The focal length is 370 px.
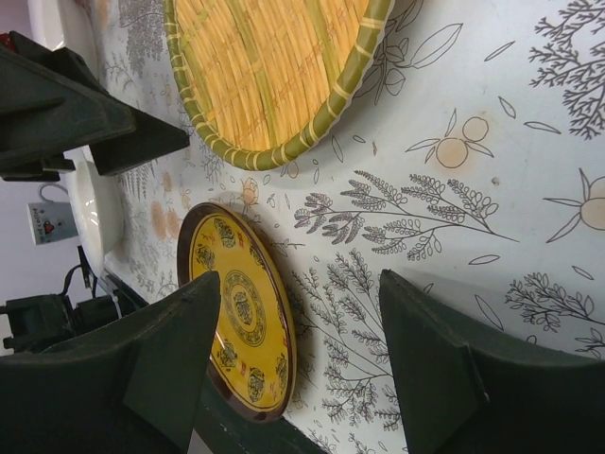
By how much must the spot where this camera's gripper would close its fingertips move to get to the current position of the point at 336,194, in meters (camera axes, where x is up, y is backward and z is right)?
(0.036, -0.026, 0.017)

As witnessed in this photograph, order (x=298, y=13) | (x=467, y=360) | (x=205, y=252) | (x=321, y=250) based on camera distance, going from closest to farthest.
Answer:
(x=467, y=360) < (x=298, y=13) < (x=321, y=250) < (x=205, y=252)

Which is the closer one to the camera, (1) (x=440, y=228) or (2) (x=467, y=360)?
(2) (x=467, y=360)

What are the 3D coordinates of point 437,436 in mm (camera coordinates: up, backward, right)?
(-48, -86, 32)

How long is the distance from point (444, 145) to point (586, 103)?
41 mm

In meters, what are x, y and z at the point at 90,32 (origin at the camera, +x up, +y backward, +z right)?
(0.233, -0.431, -0.249)

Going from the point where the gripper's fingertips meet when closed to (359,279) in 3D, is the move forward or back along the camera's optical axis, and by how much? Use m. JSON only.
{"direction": "forward", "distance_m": 0.025}

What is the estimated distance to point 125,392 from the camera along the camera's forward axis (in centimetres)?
7.1

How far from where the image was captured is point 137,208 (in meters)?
0.42

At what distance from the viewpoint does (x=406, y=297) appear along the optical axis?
11.4cm

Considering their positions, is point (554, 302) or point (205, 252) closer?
point (554, 302)

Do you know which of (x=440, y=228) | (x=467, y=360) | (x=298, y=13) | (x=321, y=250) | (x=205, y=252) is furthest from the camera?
(x=205, y=252)

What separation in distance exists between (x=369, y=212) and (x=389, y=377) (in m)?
0.08

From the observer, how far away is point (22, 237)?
0.71 metres

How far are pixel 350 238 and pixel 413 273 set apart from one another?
35 mm

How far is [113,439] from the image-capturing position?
0.232ft

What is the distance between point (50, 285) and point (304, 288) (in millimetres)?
759

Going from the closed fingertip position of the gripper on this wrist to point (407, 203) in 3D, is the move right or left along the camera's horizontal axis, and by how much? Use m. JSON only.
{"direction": "right", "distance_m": 0.043}

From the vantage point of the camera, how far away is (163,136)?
11.21 inches

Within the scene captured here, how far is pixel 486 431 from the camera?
0.07 m

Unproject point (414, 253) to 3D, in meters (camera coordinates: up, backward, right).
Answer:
(-0.009, -0.148, 0.044)

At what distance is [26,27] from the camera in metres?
0.67

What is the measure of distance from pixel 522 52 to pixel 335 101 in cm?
5.9

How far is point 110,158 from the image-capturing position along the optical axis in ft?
0.94

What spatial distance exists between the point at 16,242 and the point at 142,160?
0.60 meters

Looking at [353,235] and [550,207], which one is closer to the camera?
[550,207]

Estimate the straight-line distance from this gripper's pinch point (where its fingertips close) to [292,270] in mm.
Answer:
65
